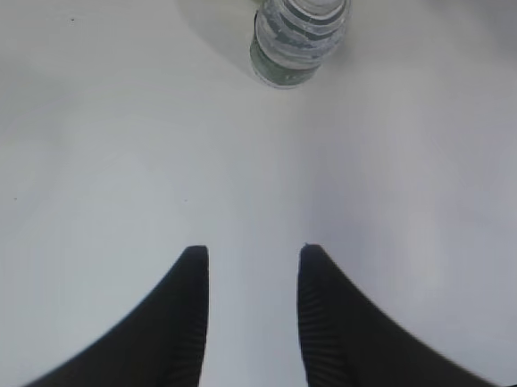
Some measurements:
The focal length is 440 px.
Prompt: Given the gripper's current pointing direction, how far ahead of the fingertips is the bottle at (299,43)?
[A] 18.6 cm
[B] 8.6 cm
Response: A

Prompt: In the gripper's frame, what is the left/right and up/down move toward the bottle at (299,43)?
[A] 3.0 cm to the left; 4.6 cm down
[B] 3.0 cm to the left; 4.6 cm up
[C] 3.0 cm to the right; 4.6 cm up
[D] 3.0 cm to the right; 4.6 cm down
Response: C

